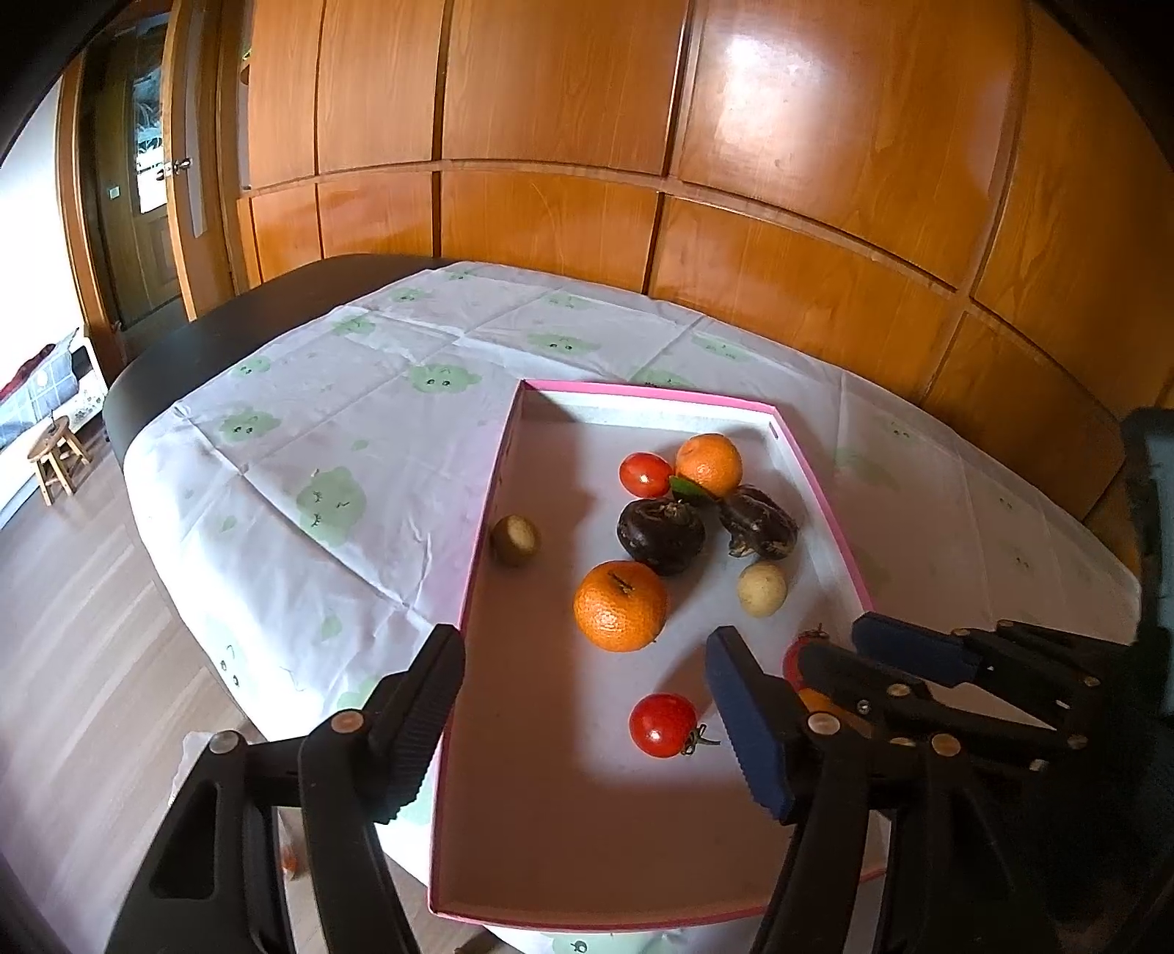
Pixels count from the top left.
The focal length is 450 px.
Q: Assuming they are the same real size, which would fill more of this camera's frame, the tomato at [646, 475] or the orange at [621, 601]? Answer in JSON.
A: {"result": "the orange"}
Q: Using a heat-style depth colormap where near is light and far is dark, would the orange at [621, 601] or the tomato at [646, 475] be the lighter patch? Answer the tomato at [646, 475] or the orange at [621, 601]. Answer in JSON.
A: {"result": "the orange"}
